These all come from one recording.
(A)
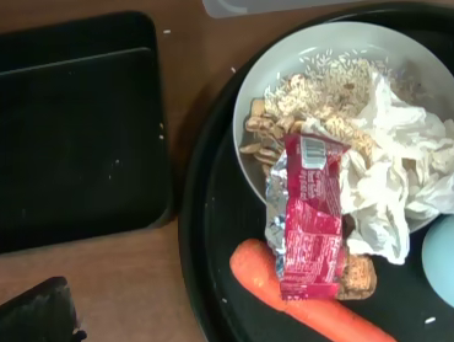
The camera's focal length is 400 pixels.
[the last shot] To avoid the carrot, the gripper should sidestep left.
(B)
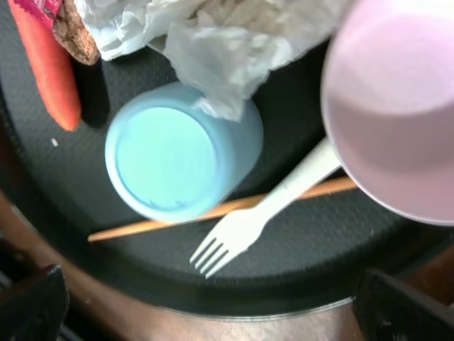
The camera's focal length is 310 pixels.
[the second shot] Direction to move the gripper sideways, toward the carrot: left.
